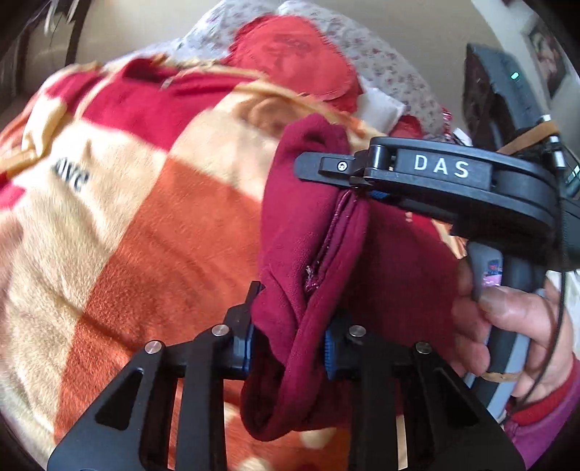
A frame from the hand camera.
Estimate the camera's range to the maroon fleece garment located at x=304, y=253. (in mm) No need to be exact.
Looks like 96 mm.
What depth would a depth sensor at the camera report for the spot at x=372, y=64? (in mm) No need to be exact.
It's about 600 mm away.
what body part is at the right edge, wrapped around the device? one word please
hand
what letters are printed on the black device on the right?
it has daas printed on it in white letters.
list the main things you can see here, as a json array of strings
["maroon fabric item", "patchwork-coloured blanket", "red cushion", "grey patterned cushion", "black gripper device", "person's hand"]
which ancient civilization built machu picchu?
the inca
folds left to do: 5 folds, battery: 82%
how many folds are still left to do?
there are 5 folds left to do.
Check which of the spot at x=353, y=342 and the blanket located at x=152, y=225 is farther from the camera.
Probably the blanket located at x=152, y=225.
